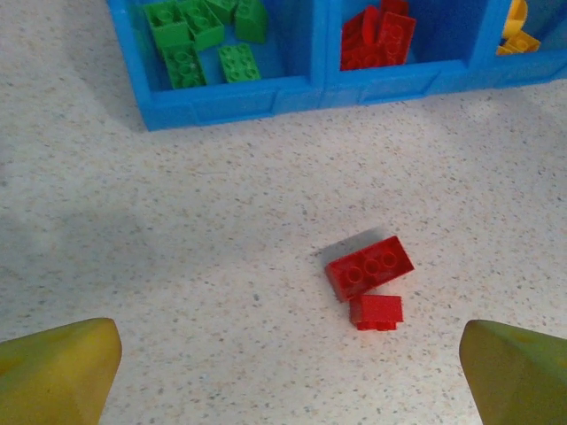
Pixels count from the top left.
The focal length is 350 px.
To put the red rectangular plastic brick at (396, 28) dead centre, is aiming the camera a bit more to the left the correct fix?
no
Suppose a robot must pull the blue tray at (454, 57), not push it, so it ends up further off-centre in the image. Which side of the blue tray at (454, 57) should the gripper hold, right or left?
right
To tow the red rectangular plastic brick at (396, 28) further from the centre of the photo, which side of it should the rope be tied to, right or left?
right
